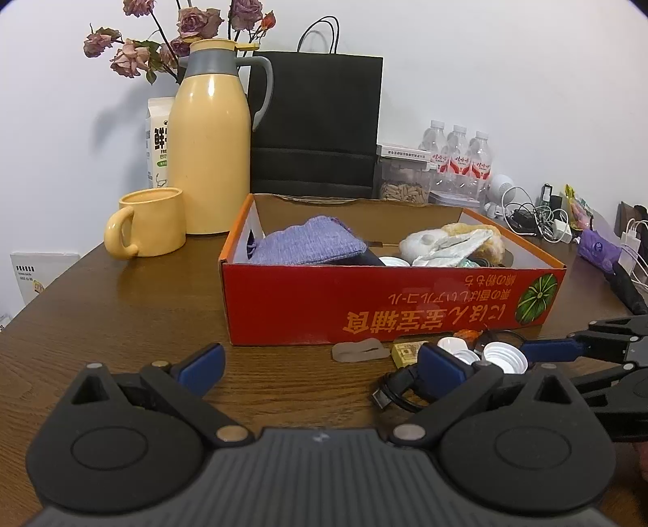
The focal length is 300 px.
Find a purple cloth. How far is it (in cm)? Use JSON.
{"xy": [322, 240], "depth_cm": 26.6}
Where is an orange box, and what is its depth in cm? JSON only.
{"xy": [273, 304], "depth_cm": 20.7}
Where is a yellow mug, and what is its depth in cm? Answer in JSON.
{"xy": [147, 226], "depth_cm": 34.1}
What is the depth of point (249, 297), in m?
0.202
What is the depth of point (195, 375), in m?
0.108
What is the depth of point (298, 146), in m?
0.542
